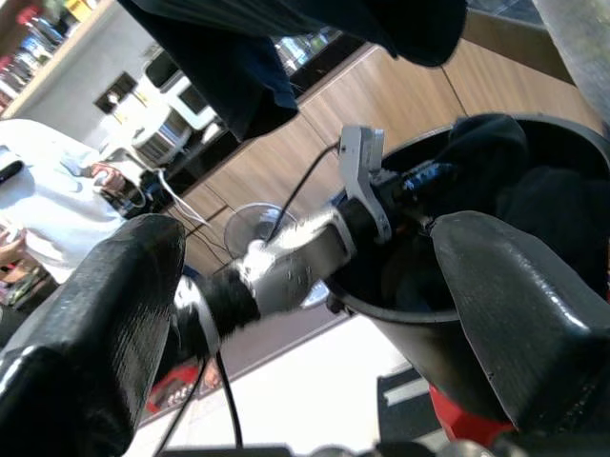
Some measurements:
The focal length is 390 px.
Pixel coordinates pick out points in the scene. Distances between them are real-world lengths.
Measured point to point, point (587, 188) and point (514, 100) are 0.890 m apart.
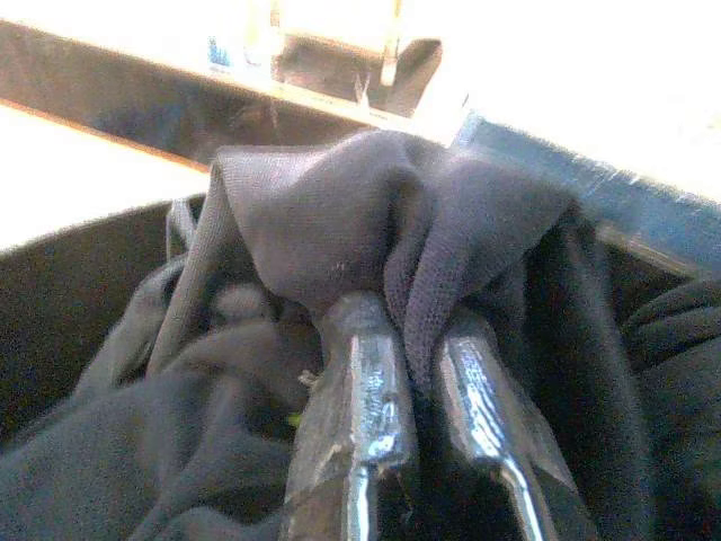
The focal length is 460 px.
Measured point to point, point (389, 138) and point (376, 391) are 0.060 m apart.
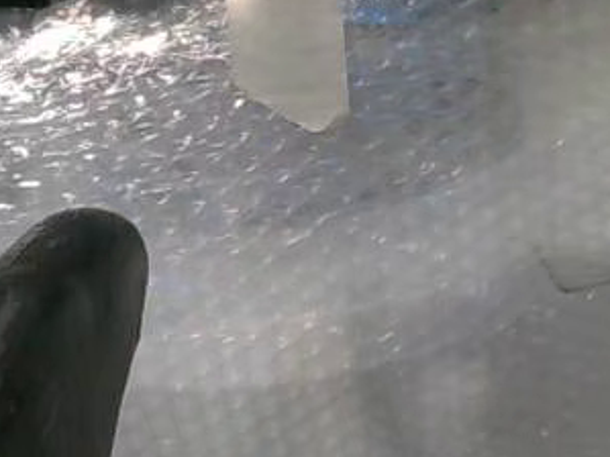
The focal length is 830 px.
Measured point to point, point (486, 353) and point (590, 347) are 0.039 m apart.
